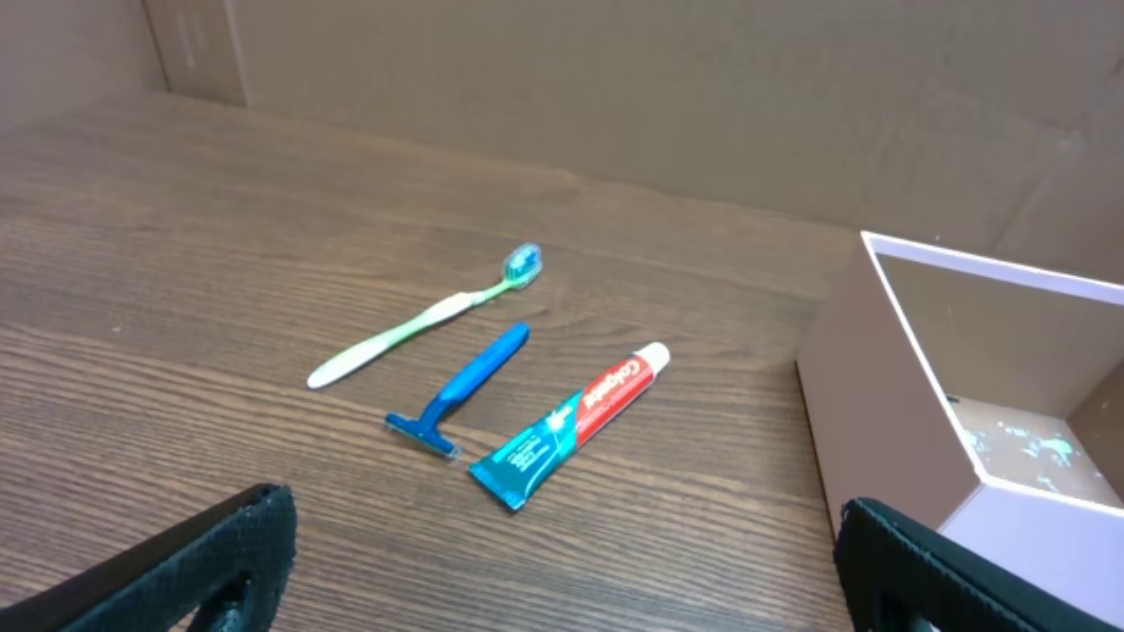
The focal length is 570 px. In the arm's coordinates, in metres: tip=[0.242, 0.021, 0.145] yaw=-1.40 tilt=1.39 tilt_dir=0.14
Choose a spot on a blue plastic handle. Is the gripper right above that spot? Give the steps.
Blue plastic handle: at (497, 353)
Where the gripper would land: below the picture
Offset right in the picture ~ -0.017 m
Offset up in the picture ~ 0.204 m
Picture right, in the arm's axes = (cos(yaw), sin(yaw)) = (cos(-1.40), sin(-1.40)) = (0.170, -0.985)
Picture up, in the arm's axes = (-sin(yaw), cos(yaw)) = (0.985, 0.170)
Move = offset right * picture right + offset up * picture up = -0.017 * (0.170, -0.985) + 0.204 * (0.985, 0.170) = (0.198, 0.051) m
New position = tip + move = (0.242, 0.021) + (0.198, 0.051) = (0.440, 0.072) m
Length of the move = sqrt(0.198**2 + 0.051**2) = 0.204 m
Lined up (within 0.02 m)? 0.204 >= 0.02, so no
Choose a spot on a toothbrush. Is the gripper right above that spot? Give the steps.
Toothbrush: at (524, 260)
Where the gripper would land: below the picture
Offset right in the picture ~ -0.008 m
Offset up in the picture ~ 0.303 m
Picture right, in the arm's axes = (cos(yaw), sin(yaw)) = (cos(-1.40), sin(-1.40)) = (0.170, -0.985)
Picture up, in the arm's axes = (-sin(yaw), cos(yaw)) = (0.985, 0.170)
Move = offset right * picture right + offset up * picture up = -0.008 * (0.170, -0.985) + 0.303 * (0.985, 0.170) = (0.297, 0.059) m
New position = tip + move = (0.242, 0.021) + (0.297, 0.059) = (0.539, 0.080) m
Length of the move = sqrt(0.297**2 + 0.059**2) = 0.303 m
Lined up (within 0.02 m)? 0.303 >= 0.02, so no
